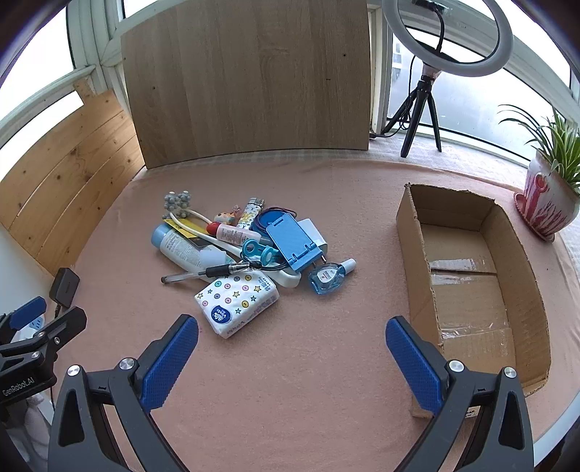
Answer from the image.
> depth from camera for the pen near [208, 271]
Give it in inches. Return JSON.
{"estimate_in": 9.1}
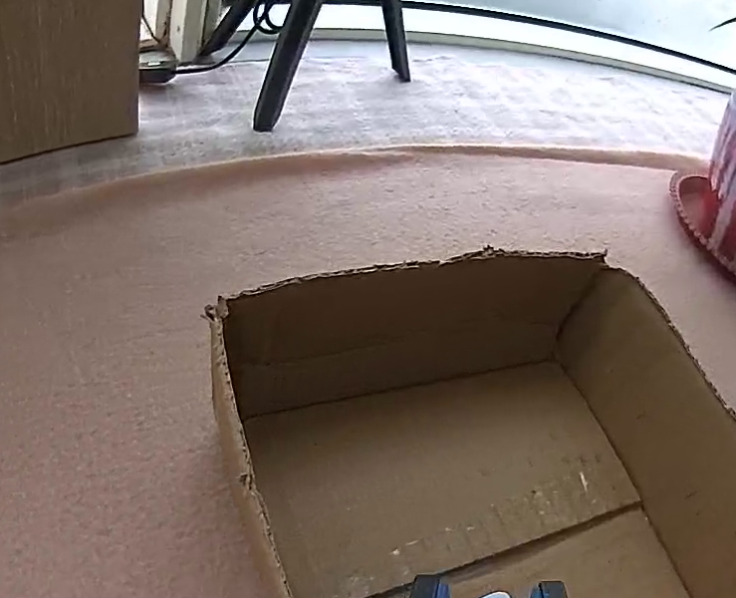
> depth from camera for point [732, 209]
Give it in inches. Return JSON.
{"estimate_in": 14.2}
